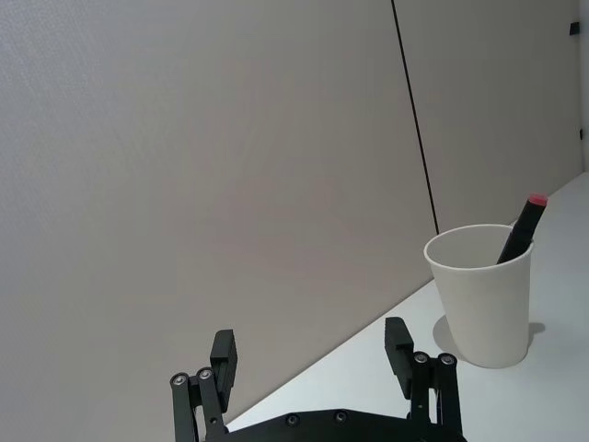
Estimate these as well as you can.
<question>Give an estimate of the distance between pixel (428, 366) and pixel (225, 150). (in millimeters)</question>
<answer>About 251 mm.</answer>
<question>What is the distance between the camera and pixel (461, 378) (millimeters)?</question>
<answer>330 mm or so.</answer>
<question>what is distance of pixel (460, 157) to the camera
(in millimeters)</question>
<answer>Roughly 500 mm from the viewpoint.</answer>
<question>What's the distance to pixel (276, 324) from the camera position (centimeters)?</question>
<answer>It's roughly 38.5 cm from the lens.</answer>
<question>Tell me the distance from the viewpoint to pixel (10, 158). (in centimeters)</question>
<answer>25.4 cm, roughly.</answer>
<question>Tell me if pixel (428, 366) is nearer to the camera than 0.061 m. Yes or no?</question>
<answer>no</answer>
